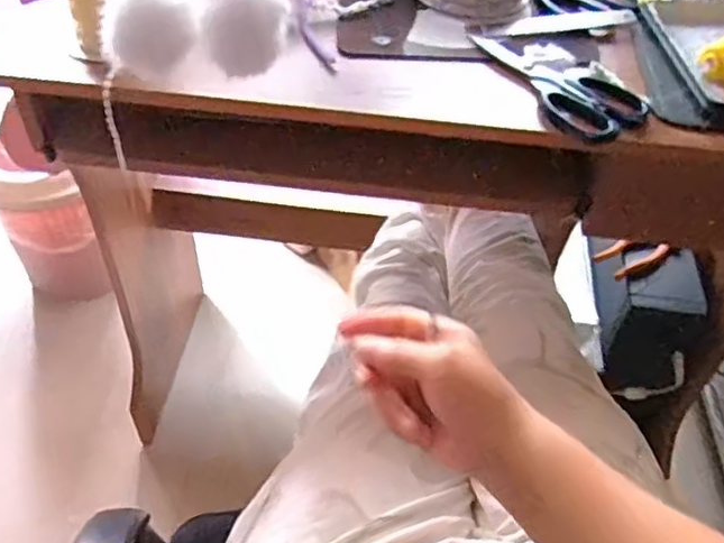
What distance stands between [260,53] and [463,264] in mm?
474

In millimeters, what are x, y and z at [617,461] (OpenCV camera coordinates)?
(192, 143, 520)

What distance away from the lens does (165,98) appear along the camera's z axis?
58.9cm

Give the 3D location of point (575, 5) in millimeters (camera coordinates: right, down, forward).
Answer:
(218, -272, 704)

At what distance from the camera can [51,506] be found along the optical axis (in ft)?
3.336

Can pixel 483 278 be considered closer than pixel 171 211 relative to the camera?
Yes

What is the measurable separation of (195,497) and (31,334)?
0.449 m

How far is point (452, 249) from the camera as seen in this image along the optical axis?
763 millimetres

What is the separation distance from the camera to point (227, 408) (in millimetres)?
1232

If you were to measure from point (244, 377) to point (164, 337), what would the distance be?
0.198 metres

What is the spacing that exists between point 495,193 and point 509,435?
0.350 meters

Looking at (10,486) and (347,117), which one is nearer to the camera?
(347,117)

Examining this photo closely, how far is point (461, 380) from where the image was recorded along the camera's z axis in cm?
40.0

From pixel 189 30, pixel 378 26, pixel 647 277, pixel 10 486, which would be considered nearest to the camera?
pixel 189 30

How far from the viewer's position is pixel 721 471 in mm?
1114

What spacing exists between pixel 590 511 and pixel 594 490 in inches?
0.41

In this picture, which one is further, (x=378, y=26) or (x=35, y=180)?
(x=35, y=180)

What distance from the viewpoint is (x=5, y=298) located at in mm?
1140

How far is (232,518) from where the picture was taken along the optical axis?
0.639 meters

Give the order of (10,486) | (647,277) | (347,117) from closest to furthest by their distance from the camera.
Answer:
(347,117) → (647,277) → (10,486)

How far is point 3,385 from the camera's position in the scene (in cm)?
104.7

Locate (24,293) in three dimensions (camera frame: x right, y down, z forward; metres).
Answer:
(-0.610, 0.039, 1.238)

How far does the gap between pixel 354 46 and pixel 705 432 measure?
2.970 ft
